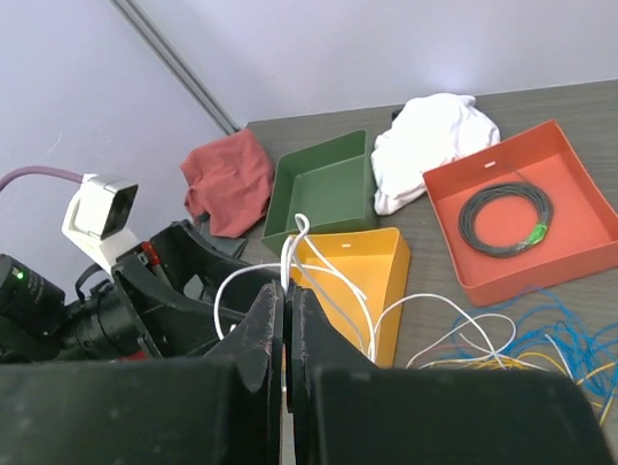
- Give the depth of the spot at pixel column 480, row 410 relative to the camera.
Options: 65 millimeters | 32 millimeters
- 32 millimeters
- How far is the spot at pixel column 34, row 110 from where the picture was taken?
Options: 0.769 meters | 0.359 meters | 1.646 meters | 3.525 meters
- 0.769 meters
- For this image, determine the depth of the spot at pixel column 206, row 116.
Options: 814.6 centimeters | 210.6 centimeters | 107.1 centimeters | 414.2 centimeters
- 107.1 centimeters
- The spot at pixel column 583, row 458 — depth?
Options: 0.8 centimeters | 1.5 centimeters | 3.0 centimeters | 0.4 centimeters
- 3.0 centimeters
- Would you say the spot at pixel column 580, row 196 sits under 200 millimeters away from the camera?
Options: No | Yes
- No
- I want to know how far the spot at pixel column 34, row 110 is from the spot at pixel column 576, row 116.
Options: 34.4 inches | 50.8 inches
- 34.4 inches
